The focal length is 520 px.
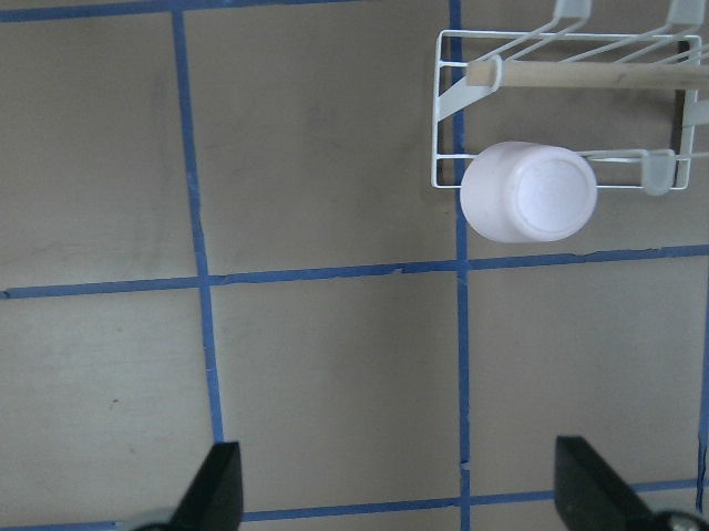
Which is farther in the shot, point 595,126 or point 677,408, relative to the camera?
point 677,408

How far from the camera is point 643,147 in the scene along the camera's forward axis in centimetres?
46.4

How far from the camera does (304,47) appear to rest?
444 millimetres

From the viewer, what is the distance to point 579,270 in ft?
1.577

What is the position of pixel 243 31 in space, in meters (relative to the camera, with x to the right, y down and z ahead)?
(-0.097, -0.201, 0.441)

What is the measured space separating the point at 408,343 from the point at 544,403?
5.78 inches

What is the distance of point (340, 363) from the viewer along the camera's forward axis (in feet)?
1.602

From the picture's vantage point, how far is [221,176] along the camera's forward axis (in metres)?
0.459

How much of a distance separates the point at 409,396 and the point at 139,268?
0.915ft

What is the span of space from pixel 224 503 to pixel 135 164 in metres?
0.395

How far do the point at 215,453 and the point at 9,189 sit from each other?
43.2 centimetres

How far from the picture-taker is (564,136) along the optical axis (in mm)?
461

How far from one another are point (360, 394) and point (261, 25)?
0.344m

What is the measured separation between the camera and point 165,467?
50.0cm

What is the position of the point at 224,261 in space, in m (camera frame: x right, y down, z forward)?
(-0.121, -0.004, 0.470)

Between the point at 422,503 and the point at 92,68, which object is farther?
the point at 422,503

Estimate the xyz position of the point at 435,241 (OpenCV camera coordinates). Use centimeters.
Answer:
(7.3, -2.2, 47.3)

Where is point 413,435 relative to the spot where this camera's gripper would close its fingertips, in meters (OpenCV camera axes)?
(0.044, 0.108, 0.342)

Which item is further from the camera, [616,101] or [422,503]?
[422,503]

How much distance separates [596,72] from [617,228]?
0.232 meters

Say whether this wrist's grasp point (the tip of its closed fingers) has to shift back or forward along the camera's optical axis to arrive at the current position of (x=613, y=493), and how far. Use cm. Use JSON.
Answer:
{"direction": "back", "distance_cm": 4.6}

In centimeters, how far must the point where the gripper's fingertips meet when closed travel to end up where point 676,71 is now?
26.7

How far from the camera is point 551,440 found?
50.7 centimetres

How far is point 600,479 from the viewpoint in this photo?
0.392 ft

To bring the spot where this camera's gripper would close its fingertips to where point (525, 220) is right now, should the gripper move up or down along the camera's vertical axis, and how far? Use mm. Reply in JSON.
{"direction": "up", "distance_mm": 85}
